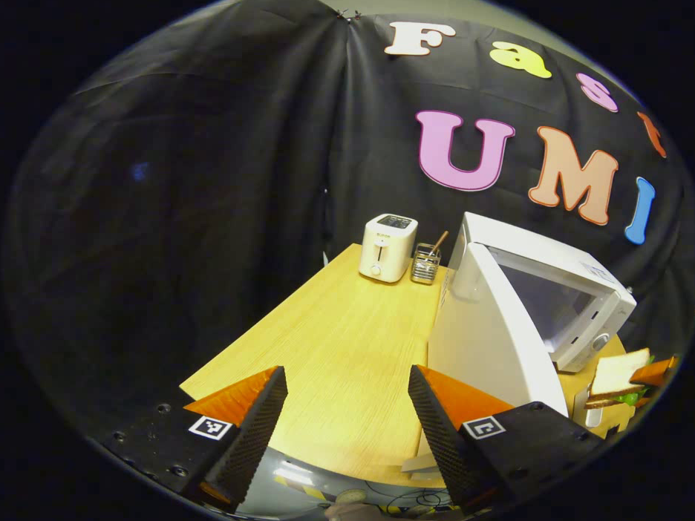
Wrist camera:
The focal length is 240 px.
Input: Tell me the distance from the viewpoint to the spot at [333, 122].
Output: 71.0 cm
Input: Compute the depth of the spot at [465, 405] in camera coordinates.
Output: 8.2 cm
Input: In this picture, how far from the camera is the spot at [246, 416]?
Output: 7.5 cm
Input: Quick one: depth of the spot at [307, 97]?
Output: 58.5 cm
